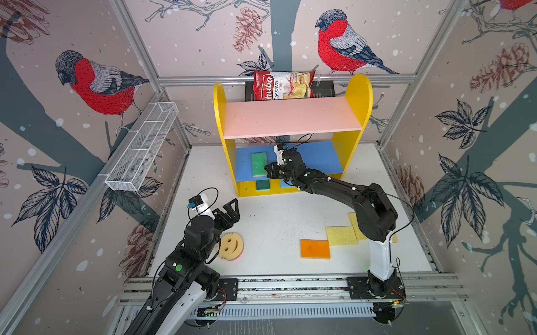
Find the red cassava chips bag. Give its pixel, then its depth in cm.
(268, 86), 88.3 cm
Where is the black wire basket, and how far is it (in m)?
(322, 88), 0.950 m
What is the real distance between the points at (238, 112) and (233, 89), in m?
0.293
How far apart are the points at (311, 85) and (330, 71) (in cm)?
12.7
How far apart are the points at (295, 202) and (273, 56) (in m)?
0.678
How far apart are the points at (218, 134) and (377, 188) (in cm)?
51.1
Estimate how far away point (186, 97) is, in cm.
102.0
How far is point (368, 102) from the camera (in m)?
0.662
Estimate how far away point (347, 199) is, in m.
0.562
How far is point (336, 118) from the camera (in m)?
0.760
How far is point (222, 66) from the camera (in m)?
0.912
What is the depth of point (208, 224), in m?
0.531
